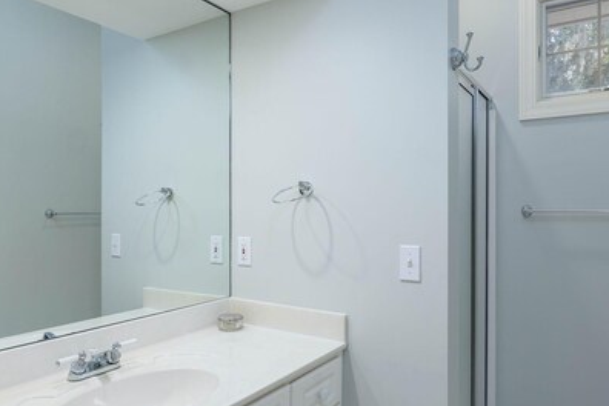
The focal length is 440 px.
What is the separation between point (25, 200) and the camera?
1382mm

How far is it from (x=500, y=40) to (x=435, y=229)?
5.00 feet

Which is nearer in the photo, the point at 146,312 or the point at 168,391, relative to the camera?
the point at 168,391

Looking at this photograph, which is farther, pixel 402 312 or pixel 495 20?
pixel 495 20

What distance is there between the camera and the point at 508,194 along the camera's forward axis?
2.41m

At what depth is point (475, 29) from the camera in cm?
251

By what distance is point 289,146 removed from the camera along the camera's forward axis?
1.80 meters

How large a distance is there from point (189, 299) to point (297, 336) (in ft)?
1.58

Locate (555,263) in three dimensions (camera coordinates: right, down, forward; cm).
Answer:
(134, 32, 228)

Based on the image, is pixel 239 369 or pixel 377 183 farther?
pixel 377 183

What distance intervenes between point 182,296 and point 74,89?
2.84 ft

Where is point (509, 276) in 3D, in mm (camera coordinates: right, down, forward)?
(1149, 410, 2407)

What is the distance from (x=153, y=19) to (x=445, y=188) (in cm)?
133

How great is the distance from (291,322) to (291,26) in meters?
1.20

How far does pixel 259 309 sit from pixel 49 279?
0.78m

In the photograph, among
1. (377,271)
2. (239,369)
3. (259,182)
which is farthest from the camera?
(259,182)

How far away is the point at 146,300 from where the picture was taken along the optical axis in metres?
1.70

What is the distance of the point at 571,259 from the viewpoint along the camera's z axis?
2.24m

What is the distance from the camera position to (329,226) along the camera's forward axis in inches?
66.6

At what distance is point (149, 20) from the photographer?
5.92 ft

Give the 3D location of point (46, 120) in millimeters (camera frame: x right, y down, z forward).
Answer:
(-832, -264, 1453)

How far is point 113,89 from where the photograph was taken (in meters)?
1.67

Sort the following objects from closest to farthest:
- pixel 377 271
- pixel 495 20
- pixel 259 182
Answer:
pixel 377 271 < pixel 259 182 < pixel 495 20
